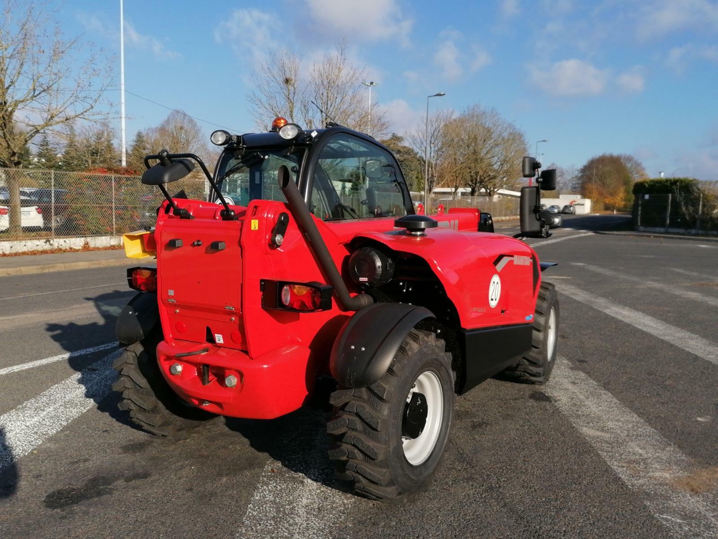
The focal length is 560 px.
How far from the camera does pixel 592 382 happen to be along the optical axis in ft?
16.9

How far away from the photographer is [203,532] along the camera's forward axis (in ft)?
9.06

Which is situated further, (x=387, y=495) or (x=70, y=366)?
(x=70, y=366)

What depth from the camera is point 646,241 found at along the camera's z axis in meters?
24.5

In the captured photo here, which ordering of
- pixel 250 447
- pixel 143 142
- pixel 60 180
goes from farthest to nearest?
pixel 143 142 > pixel 60 180 > pixel 250 447

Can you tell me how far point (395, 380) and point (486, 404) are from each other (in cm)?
191

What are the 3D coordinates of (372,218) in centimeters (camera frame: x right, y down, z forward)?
(10, -38, 412)

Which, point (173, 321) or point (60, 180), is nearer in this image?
point (173, 321)

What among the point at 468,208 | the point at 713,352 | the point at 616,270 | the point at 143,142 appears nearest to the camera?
the point at 468,208

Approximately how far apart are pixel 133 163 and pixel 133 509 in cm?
2917

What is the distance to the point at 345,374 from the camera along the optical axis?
9.23 ft

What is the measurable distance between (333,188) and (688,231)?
106ft

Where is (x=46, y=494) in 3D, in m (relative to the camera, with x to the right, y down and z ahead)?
(-1.74, 1.25, 3.13)

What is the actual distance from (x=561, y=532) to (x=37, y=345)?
5.84 meters

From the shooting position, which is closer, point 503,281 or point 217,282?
point 217,282

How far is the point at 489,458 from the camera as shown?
3.58 m

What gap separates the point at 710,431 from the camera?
4031mm

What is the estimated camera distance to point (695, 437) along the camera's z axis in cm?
394

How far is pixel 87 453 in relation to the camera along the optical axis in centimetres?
365

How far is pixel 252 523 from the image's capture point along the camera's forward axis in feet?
9.33

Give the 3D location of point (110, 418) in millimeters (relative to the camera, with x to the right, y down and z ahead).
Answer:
(-1867, 1121, 4230)

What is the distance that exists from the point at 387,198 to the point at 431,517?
240cm

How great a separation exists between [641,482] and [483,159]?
48197mm
